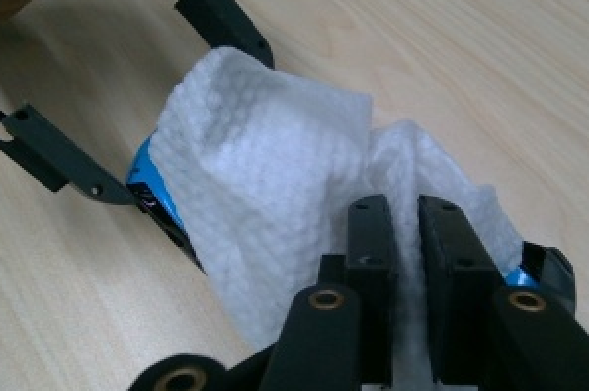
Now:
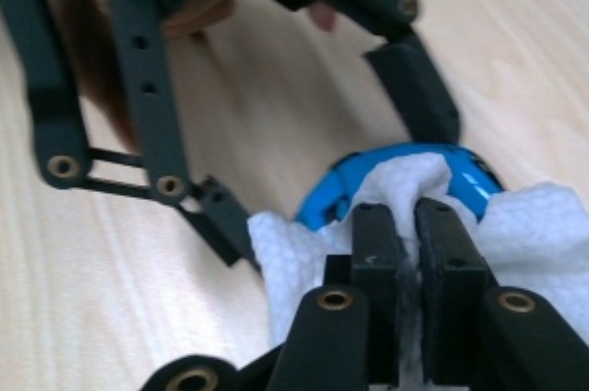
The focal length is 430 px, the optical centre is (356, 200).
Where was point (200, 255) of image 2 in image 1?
[67, 227]
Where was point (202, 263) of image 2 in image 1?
[69, 233]
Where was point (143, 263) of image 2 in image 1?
[8, 244]
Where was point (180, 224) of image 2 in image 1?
[45, 204]
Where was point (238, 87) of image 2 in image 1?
[94, 81]
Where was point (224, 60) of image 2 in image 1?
[79, 60]
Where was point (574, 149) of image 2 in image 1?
[402, 85]
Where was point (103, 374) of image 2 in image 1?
out of view
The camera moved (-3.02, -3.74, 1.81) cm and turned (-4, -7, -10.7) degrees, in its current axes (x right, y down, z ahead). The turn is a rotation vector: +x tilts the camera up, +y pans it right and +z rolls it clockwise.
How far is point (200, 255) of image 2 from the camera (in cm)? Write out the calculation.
Match in image 1: (67, 227)
Lens distortion: small
Without the rotation = (67, 227) rotated by (4, 7, 10.7) degrees = (140, 150)
Parallax in y = 150 - 255 = -105 px
Pixels from centre = 150 - 200 = -50 px
Depth = (focal length * move down - pixels from centre * move ahead) / parallax = (430 * (-3.74) - (-50) * 1.81) / (-105) = (-1608.2 - (-90.5)) / (-105) = -1517.7 / (-105) = 14.5 cm
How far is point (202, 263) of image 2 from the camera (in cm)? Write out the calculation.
Match in image 1: (69, 233)
Lens distortion: small
Without the rotation = (69, 233) rotated by (4, 7, 10.7) degrees = (141, 156)
Parallax in y = 156 - 263 = -107 px
Pixels from centre = 156 - 200 = -44 px
Depth = (focal length * move down - pixels from centre * move ahead) / parallax = (430 * (-3.74) - (-44) * 1.81) / (-107) = (-1608.2 - (-79.64)) / (-107) = -1528.56 / (-107) = 14.3 cm
